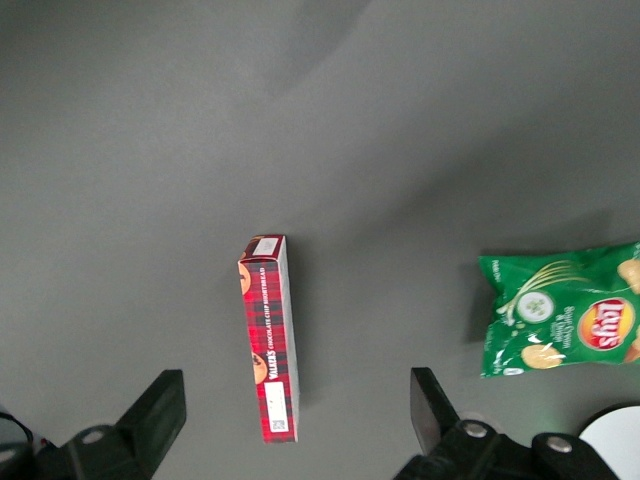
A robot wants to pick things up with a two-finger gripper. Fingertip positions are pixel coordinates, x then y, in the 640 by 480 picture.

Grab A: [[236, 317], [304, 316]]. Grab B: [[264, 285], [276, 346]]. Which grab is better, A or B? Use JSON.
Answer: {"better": "A", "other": "too_narrow"}

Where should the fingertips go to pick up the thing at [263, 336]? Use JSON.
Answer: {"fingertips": [[247, 344], [299, 342]]}

